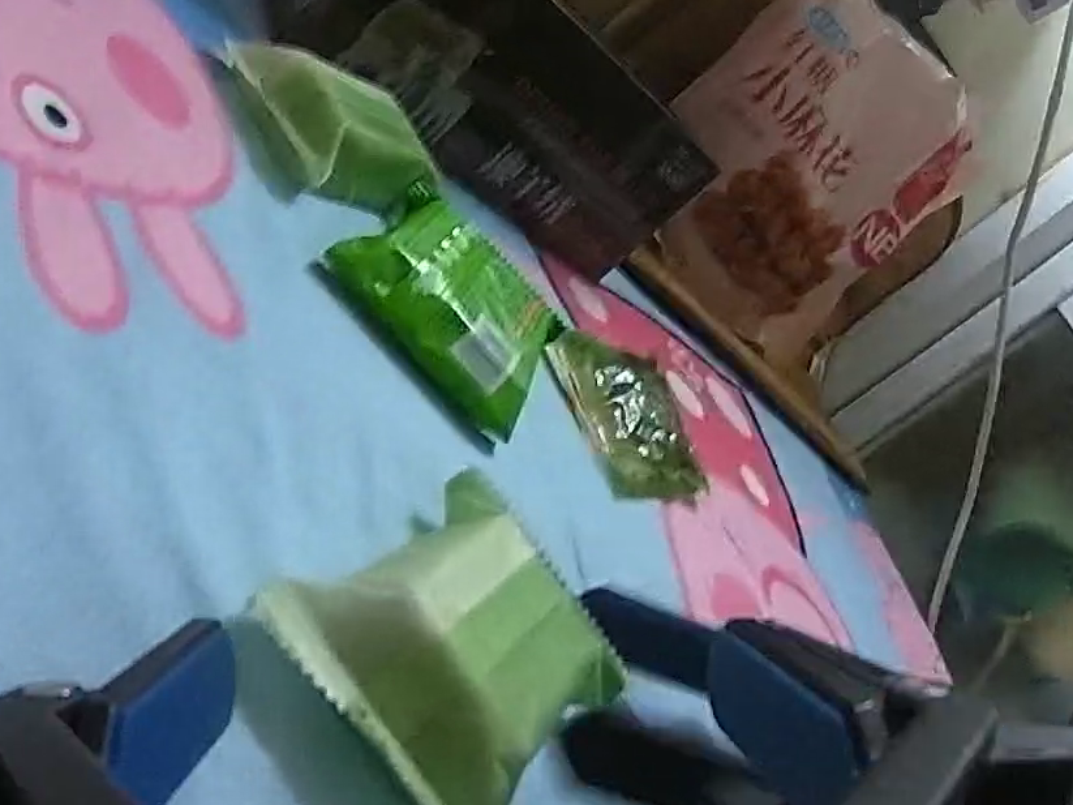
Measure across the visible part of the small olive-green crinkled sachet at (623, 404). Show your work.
Physical size ≈ 7.0 cm
Edge pixels: (588, 333), (672, 501)
Apparent size = √((672 - 588)² + (501 - 333)²) = 188 px
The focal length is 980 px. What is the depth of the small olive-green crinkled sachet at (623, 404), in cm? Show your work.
Distance from the camera = focal length × physical size / apparent size = 980 × 7.0 / 188 = 36.5 cm
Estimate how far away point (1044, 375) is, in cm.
73.9
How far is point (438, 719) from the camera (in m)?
0.154
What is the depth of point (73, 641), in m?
0.133
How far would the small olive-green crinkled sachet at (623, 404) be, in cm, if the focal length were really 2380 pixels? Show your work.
Distance from the camera = focal length × physical size / apparent size = 2380 × 7.0 / 188 = 88.6 cm
